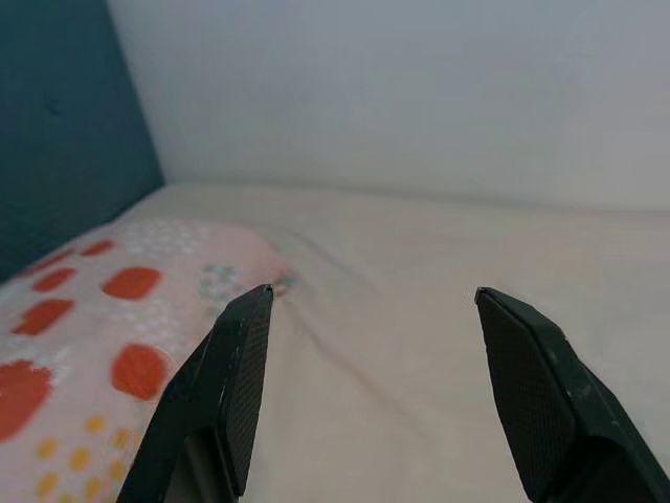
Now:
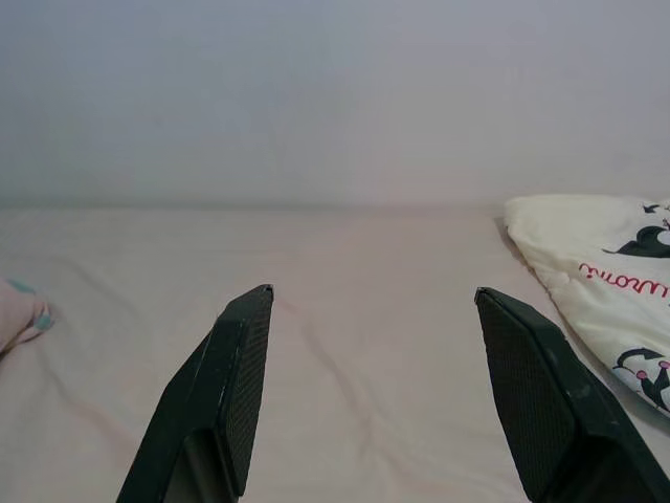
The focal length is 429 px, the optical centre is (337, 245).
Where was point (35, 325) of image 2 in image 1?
[284, 284]
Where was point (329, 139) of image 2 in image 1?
[547, 138]
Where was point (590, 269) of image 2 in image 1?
out of view
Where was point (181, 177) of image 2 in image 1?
[389, 167]
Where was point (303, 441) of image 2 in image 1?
hidden
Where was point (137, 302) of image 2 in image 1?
[363, 276]
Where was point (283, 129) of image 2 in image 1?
[500, 126]
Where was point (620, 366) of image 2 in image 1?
out of view
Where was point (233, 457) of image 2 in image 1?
on the gripper
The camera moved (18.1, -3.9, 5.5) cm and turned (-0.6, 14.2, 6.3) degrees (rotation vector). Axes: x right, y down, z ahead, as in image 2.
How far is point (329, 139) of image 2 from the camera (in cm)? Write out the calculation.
In image 1: (547, 138)
Lens distortion: small
Without the rotation = (547, 138) rotated by (0.6, -14.2, -6.3) degrees = (416, 127)
Disparity in x = 416 - 329 = 87 px
Pixels from centre = 416 - 337 = 79 px
Depth = (focal length × move right - pixels from centre × move ahead) / disparity = (429 × 18.1 - 79 × 5.5) / 87 = (7764.9 - 434.5) / 87 = 7330.4 / 87 = 84.3 cm
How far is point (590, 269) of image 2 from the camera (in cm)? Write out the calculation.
In image 1: out of view, so can't triangulate
Depth by eye ≈ 64.8 cm
